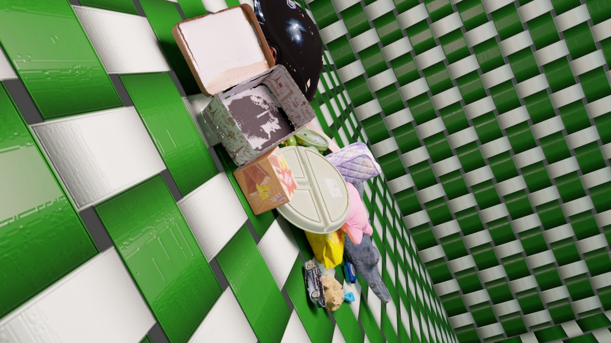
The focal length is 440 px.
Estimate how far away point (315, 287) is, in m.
0.91
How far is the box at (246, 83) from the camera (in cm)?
80.7
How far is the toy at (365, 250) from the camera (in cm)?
127.5
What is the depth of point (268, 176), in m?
0.81
